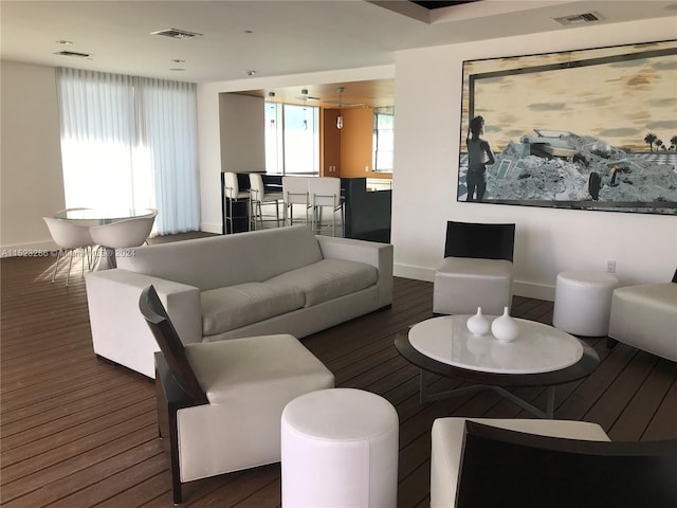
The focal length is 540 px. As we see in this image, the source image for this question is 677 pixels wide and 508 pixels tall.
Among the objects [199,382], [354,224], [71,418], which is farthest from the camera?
[354,224]

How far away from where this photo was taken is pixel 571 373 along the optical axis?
8.04ft

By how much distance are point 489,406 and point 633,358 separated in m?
1.45

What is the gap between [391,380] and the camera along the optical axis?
3289mm

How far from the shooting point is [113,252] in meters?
5.54

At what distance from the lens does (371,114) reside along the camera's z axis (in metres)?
13.2

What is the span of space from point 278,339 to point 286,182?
213 inches

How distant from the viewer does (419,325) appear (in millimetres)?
3088

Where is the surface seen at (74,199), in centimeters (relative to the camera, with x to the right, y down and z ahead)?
(-374, -77, 757)

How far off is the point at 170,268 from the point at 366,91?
6456mm

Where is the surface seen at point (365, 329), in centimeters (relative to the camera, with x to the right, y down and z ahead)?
(21, 60, 423)

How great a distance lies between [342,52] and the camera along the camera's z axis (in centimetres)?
577

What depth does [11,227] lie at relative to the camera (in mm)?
6965

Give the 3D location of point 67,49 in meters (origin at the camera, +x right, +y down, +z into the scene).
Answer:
(-2.94, -2.21, 5.79)

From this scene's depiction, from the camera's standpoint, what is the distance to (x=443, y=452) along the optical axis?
162 cm

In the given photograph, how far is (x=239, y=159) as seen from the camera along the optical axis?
8992 mm

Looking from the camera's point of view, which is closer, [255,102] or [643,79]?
[643,79]

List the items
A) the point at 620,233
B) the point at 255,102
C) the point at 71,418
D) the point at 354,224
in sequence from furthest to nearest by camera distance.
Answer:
the point at 255,102 > the point at 354,224 > the point at 620,233 > the point at 71,418

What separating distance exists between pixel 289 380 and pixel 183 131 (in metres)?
7.32

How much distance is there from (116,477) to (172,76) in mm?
6825

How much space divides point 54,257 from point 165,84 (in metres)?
3.18

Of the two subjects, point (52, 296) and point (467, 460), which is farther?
point (52, 296)

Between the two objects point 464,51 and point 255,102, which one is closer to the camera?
point 464,51
